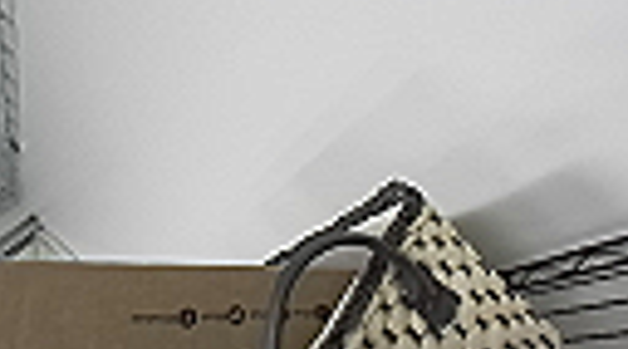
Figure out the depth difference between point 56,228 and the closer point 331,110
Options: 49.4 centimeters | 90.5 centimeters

90.5 centimeters

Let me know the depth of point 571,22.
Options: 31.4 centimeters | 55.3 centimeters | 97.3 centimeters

31.4 centimeters

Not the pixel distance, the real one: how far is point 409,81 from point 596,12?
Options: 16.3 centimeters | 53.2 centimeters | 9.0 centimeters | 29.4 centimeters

16.3 centimeters

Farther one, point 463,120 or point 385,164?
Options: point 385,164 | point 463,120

point 385,164

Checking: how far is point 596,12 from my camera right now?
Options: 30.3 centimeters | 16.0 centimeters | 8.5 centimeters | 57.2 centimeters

30.3 centimeters

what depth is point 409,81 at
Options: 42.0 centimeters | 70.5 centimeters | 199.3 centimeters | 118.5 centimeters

42.0 centimeters

